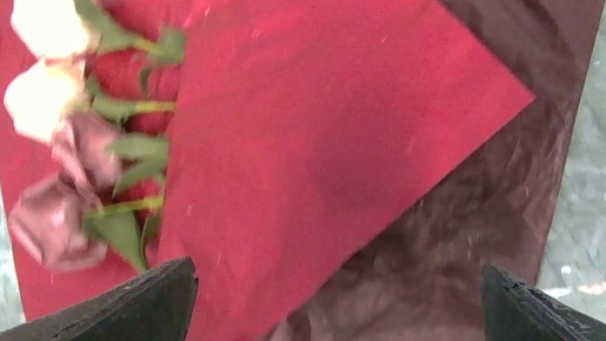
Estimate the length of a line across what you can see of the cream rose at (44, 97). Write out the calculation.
True size ≈ 5.0 cm
Opposite edges: (15, 126), (81, 62)
Apparent size = sqrt((81 - 15)^2 + (126 - 62)^2) = 92 px
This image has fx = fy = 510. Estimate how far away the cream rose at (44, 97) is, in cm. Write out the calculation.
Distance from the camera = focal length * true size / apparent size = 510 * 5.0 / 92 = 27.7 cm
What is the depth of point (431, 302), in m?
0.220
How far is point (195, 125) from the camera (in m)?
0.243
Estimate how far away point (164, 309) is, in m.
0.127
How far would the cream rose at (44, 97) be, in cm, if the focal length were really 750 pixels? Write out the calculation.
Distance from the camera = focal length * true size / apparent size = 750 * 5.0 / 92 = 40.8 cm
